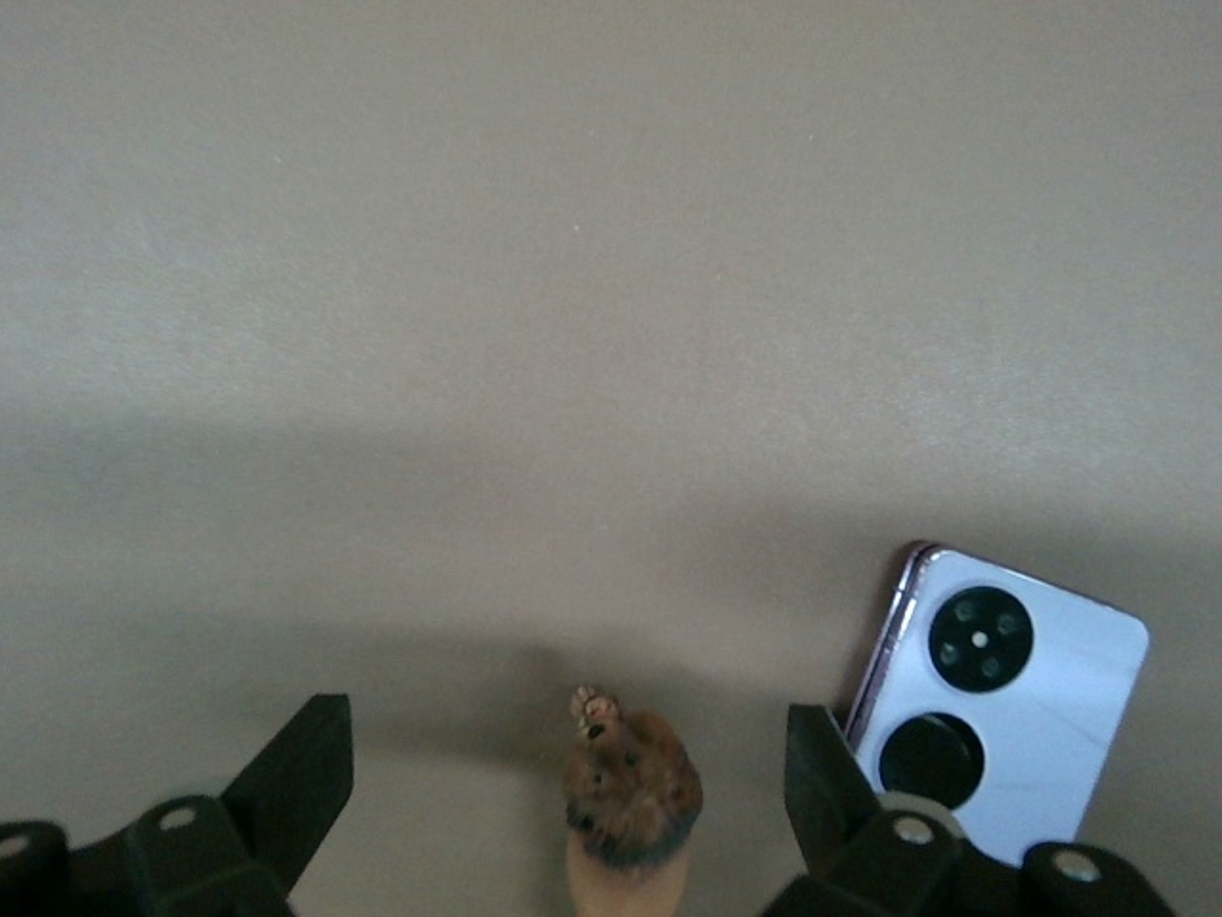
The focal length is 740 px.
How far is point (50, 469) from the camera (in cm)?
21.6
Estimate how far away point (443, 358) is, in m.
0.22
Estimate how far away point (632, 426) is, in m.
0.22
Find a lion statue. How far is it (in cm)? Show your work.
Position in the image: (631, 803)
Edges: (566, 801), (703, 801)
Apparent span = 703 − 566 = 137 px
Real span ≈ 3.0 cm
Depth = focal length × real span / apparent span = 740 × 3.0 / 137 = 16.2 cm
